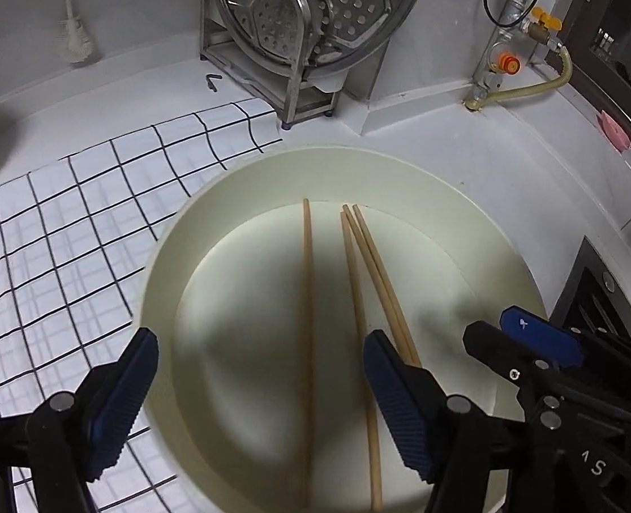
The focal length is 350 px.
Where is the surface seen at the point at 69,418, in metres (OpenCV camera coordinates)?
(-0.056, 0.040, 0.060)

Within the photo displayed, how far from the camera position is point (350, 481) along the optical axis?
0.190 meters

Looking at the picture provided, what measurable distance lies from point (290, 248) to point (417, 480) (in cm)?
20.1

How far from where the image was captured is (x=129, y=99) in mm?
367

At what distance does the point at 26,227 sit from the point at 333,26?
35.6cm

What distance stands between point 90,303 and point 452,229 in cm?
31.3

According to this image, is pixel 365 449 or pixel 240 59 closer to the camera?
pixel 365 449

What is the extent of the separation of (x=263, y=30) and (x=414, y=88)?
0.226 meters

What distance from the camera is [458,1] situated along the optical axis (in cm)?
33.9

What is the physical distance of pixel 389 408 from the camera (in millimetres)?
95

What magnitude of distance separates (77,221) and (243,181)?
166 millimetres

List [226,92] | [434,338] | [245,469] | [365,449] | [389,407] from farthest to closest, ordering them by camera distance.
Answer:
1. [226,92]
2. [434,338]
3. [365,449]
4. [245,469]
5. [389,407]

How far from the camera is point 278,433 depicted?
0.198 metres

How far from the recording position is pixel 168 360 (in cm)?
19.9

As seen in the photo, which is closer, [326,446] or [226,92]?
[326,446]

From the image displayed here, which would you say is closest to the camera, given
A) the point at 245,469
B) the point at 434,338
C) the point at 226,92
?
the point at 245,469

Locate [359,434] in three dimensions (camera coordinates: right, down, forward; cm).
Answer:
(3.3, 11.8, 20.9)

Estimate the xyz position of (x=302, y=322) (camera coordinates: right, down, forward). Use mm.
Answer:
(-9, 46, 242)

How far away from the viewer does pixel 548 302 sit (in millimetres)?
349

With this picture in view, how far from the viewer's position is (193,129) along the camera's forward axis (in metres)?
0.319

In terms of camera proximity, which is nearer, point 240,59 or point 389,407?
point 389,407

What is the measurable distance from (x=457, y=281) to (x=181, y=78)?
0.429 m

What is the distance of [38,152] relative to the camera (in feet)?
0.955
